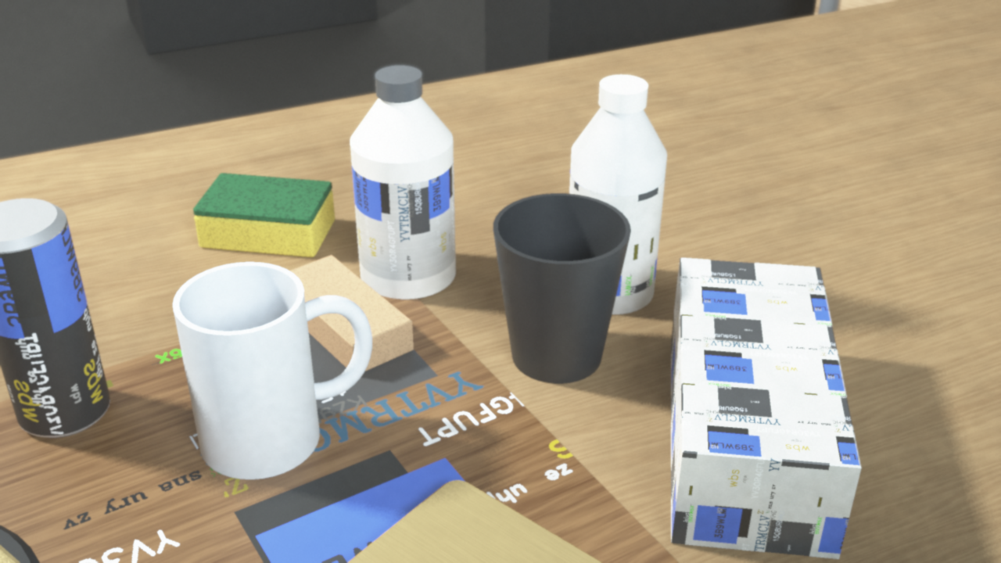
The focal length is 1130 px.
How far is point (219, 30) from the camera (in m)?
3.39
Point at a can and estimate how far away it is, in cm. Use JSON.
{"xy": [46, 324], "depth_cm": 61.1}
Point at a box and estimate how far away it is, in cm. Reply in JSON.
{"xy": [758, 412], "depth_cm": 58.1}
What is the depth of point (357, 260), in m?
0.82
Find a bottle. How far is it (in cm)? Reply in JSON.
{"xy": [403, 191], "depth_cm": 72.9}
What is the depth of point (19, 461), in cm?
63.9
